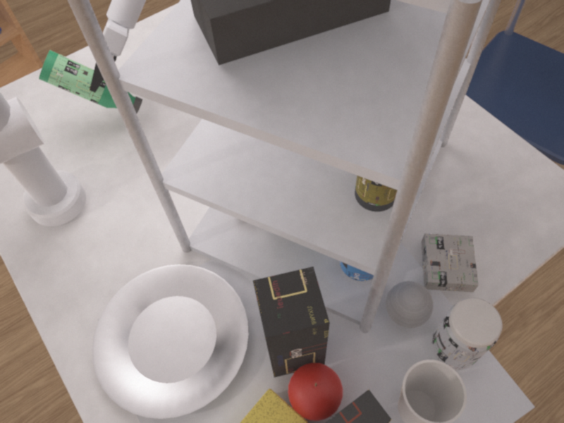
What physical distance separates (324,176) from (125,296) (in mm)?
365

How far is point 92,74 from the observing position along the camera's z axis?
889 mm

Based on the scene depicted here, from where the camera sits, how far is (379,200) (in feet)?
1.982

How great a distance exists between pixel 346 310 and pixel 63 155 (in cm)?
59.3

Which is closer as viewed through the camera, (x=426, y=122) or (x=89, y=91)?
(x=426, y=122)

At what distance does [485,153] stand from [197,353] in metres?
0.601

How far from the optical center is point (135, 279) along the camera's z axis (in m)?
0.791

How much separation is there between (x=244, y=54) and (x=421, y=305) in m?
0.414

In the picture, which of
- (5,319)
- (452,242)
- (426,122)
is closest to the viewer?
(426,122)

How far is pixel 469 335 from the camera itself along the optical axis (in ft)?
2.042

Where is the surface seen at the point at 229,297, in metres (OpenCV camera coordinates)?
(-0.080, 0.130, 0.771)

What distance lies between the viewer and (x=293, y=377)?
66.9cm

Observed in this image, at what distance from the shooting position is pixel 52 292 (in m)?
0.802

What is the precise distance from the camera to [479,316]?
0.634 metres

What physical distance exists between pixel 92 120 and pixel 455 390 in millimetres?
793

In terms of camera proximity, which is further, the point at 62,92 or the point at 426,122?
the point at 62,92

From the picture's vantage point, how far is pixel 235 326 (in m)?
0.749

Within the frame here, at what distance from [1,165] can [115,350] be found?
445 mm

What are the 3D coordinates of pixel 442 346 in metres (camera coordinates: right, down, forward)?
(0.215, 0.181, 0.681)

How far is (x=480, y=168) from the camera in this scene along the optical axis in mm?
891

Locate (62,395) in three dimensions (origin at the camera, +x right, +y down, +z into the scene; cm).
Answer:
(-70.4, 59.1, 163.0)

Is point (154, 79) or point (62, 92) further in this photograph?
point (62, 92)

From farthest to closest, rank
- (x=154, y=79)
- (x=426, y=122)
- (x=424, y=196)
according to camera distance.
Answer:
(x=424, y=196) > (x=154, y=79) > (x=426, y=122)
